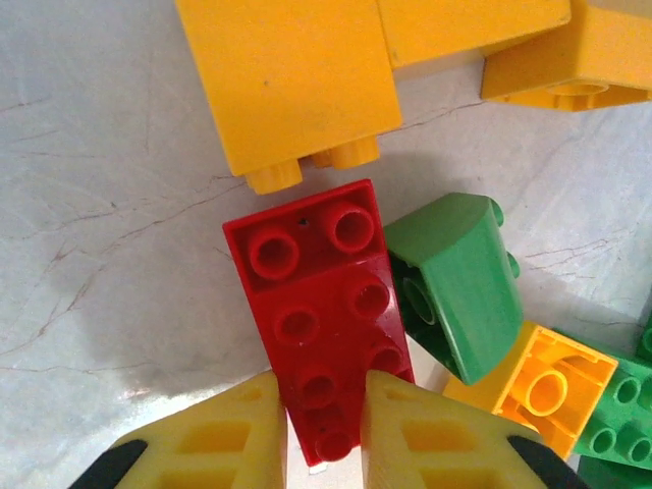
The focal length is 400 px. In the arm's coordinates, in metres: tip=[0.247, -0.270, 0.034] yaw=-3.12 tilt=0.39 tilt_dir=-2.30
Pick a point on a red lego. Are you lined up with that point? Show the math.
Red lego: at (311, 285)
Going straight down, the gripper lands at: (323, 397)
Gap right in the picture: about -0.004 m
Gap up in the picture: about 0.028 m
Picture right, in the arm's axes = (cos(yaw), sin(yaw)) = (cos(-3.12), sin(-3.12)) = (-1.000, -0.022)
Picture up, in the arm's axes = (-sin(yaw), cos(yaw)) = (0.022, -1.000)
Move = gap right * picture right + gap up * picture up = -0.004 * (-1.000, -0.022) + 0.028 * (0.022, -1.000) = (0.005, -0.028) m
Target = tip + move = (0.247, -0.270) + (0.005, -0.028) = (0.252, -0.298) m
Distance to move = sqrt(0.005^2 + (-0.028)^2) = 0.028 m
Lined up (within 0.02 m)? 0.028 >= 0.02, so no
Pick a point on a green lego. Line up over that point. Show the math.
Green lego: at (458, 285)
Going straight down, the gripper lands at: (323, 397)
Gap right in the picture: about 0.027 m
Gap up in the picture: about 0.027 m
Picture right, in the arm's axes = (cos(yaw), sin(yaw)) = (cos(-3.12), sin(-3.12)) = (-1.000, -0.022)
Picture up, in the arm's axes = (-sin(yaw), cos(yaw)) = (0.022, -1.000)
Move = gap right * picture right + gap up * picture up = 0.027 * (-1.000, -0.022) + 0.027 * (0.022, -1.000) = (-0.026, -0.028) m
Target = tip + move = (0.247, -0.270) + (-0.026, -0.028) = (0.221, -0.298) m
Distance to move = sqrt((-0.026)^2 + (-0.028)^2) = 0.038 m
Lined up before moving (within 0.02 m)? 0.038 >= 0.02, so no
